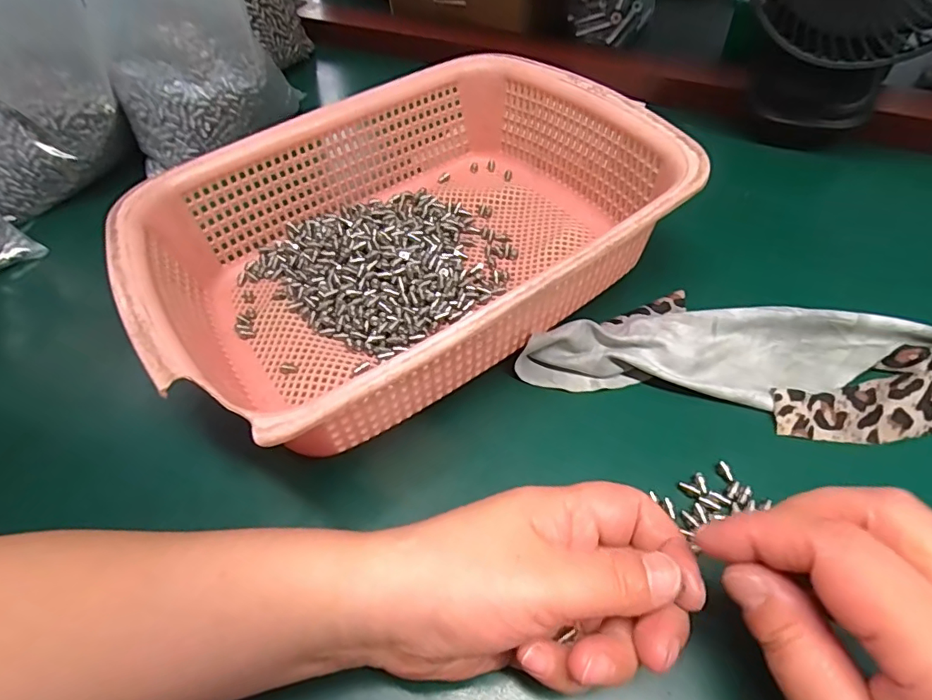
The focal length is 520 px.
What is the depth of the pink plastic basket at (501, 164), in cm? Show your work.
Endpoints: (151, 381), (700, 144)
Real span ≈ 35.5 cm
Span in pixels = √((700 - 151)² + (381 - 144)²) = 598 px
Depth = focal length · real span / span in pixels = 520 · 35.5 / 598 = 30.9 cm
